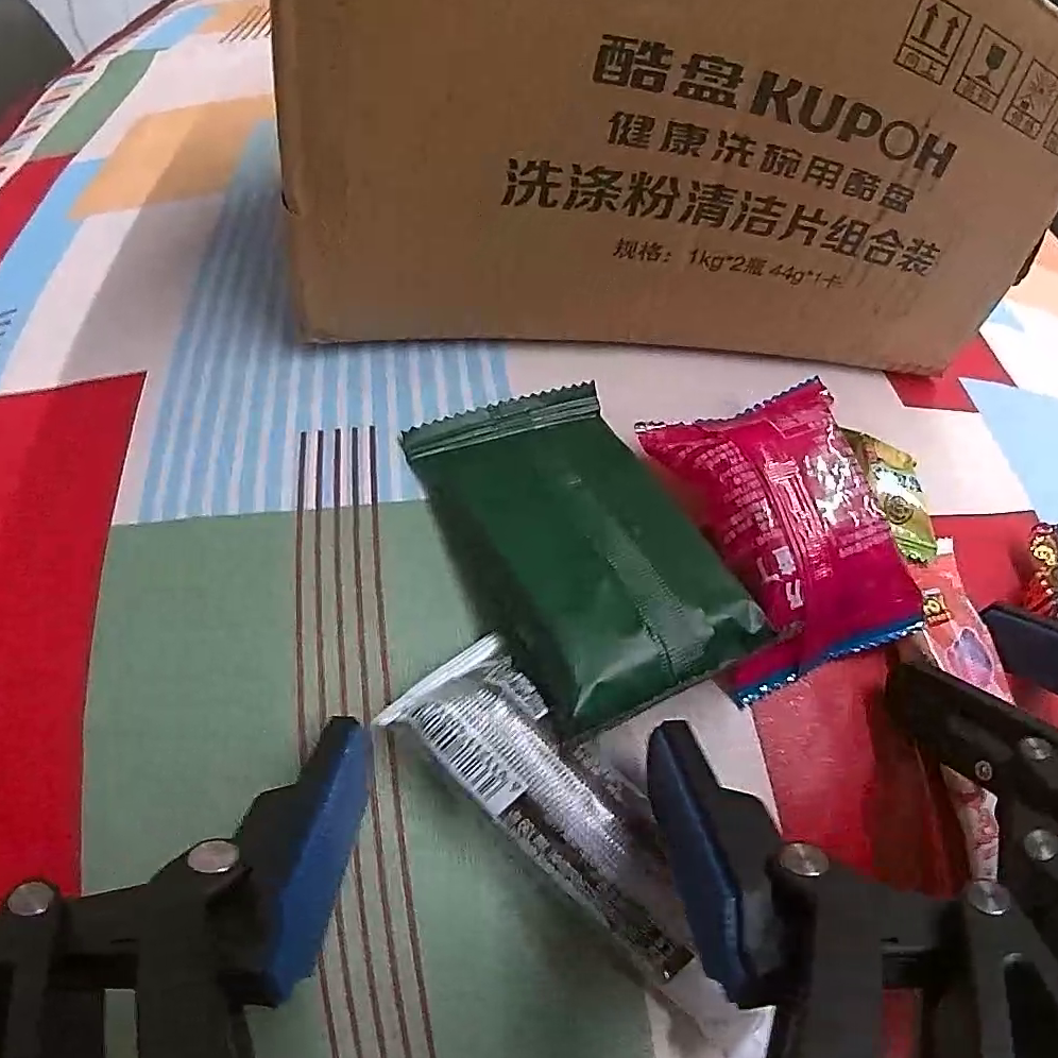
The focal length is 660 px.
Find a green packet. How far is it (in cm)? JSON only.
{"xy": [612, 601], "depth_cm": 12.5}
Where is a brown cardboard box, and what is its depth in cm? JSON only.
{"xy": [589, 94], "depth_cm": 11.3}
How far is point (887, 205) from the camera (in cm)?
13.8
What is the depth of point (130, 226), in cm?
20.7
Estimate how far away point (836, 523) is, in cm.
13.4
